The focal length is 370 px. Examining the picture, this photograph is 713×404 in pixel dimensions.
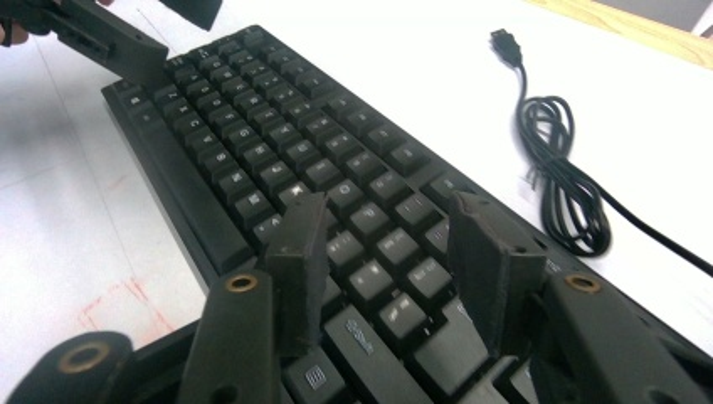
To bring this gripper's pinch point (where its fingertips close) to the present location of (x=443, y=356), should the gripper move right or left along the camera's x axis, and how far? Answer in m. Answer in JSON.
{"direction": "right", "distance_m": 0.022}

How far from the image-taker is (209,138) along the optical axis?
0.207 meters

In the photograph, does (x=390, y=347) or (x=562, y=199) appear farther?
(x=562, y=199)

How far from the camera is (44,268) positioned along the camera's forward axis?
0.592ft

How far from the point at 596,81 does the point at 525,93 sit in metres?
0.059

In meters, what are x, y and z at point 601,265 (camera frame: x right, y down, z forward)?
(0.115, 0.030, 0.171)

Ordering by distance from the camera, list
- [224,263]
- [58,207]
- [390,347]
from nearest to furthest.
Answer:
[390,347] < [224,263] < [58,207]

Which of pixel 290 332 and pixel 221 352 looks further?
pixel 290 332

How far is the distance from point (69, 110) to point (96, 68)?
5.4cm

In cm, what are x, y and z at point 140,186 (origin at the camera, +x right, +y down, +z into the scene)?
(-12.6, -0.9, 21.3)

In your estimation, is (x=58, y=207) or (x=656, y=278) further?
(x=58, y=207)

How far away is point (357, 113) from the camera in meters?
0.212

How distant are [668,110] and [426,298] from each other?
0.747ft

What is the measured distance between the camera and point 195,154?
7.94 inches

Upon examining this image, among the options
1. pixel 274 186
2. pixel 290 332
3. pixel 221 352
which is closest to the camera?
pixel 221 352

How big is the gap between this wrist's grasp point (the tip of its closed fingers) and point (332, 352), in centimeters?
5.7

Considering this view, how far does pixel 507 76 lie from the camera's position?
26.9 centimetres

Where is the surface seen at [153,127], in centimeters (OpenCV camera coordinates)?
(-12.2, -4.5, 21.9)

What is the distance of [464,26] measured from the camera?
1.040 feet

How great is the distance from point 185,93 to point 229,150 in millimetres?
68

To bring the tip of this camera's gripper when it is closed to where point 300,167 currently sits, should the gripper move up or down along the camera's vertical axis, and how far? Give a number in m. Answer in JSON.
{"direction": "up", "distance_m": 0.024}

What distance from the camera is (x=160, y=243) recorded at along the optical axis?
0.615ft

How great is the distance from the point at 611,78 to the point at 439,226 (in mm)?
207

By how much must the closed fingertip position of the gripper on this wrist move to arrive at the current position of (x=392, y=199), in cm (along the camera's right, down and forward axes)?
(0.8, -0.7, 6.0)

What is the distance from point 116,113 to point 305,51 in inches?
5.71

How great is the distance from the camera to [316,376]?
12.7 centimetres

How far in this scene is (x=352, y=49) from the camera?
297 mm
